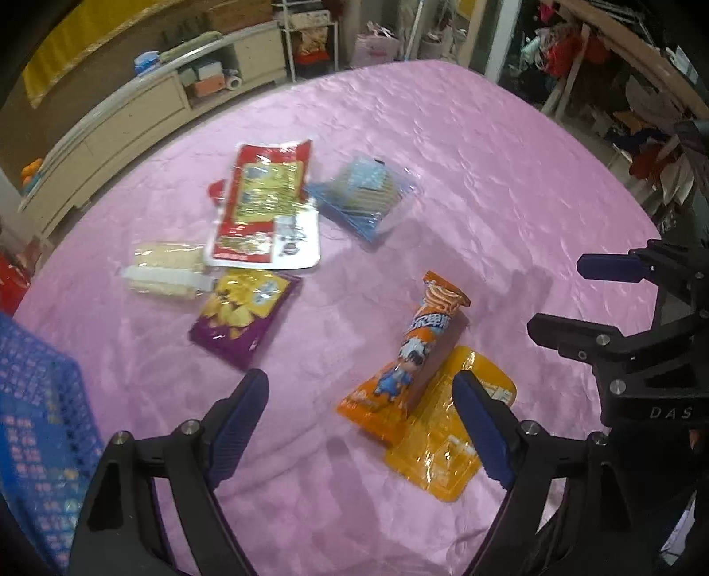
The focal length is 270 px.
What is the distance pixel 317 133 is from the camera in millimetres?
255

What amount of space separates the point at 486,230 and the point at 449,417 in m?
0.15

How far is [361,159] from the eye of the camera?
0.683 ft

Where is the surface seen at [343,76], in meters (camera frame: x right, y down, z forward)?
(-0.025, -0.354, 0.328)

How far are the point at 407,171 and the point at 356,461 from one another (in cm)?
23.6

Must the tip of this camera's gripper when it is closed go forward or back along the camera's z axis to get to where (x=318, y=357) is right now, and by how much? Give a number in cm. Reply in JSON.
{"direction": "forward", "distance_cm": 3.2}

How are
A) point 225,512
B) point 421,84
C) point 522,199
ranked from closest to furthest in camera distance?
point 225,512
point 522,199
point 421,84

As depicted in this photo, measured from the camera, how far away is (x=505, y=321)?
174mm

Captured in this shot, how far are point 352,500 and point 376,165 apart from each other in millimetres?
241

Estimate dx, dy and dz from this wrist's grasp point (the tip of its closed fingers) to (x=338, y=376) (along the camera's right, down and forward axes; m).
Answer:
(-0.012, 0.013, 0.027)

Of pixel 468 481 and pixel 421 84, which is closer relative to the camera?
pixel 468 481

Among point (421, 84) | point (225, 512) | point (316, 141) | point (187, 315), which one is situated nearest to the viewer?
point (225, 512)

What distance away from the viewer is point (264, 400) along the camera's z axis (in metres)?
0.10

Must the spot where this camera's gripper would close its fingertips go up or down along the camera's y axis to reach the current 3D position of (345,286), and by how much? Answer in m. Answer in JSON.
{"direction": "up", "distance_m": 0.043}

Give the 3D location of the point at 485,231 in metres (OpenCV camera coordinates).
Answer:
(0.106, -0.055, 0.205)

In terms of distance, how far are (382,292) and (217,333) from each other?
113 millimetres

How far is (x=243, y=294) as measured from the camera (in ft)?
0.56

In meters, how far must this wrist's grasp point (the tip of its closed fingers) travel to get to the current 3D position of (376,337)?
0.04

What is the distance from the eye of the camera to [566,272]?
0.19 meters

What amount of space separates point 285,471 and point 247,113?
1.304ft

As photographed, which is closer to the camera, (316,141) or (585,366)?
(585,366)

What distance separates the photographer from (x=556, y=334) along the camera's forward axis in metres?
0.10

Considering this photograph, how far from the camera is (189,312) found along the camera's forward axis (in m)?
0.17

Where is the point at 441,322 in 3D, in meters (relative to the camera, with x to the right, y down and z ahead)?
(0.046, 0.014, 0.147)

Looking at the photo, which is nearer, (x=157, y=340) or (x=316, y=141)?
(x=157, y=340)

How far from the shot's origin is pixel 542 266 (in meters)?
0.19

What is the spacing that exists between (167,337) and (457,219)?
9.73 inches
